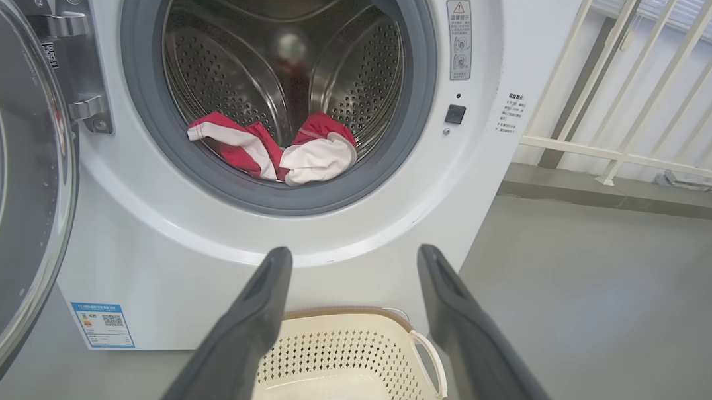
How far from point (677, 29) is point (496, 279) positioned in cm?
115.6

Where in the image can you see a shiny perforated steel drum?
(359,72)

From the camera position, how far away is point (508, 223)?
109.9 cm

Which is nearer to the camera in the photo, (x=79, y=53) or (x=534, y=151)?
(x=79, y=53)

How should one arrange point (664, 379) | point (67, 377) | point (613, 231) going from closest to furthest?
point (67, 377)
point (664, 379)
point (613, 231)

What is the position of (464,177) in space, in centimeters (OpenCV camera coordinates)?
(14.2, -2.9, 42.3)

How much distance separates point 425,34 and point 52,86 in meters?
0.312

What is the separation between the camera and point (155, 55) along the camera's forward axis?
0.317 meters

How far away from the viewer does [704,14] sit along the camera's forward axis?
104.5cm

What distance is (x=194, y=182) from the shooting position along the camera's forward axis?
394mm

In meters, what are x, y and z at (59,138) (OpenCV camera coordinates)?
(-0.179, -0.037, 0.187)

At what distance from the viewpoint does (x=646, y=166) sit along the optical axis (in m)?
1.409

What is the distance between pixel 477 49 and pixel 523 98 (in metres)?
0.080

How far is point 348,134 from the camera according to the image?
0.495 meters

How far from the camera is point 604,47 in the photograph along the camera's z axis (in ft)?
3.732

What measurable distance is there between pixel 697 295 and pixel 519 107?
1.069m

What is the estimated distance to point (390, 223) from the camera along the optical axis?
18.37 inches
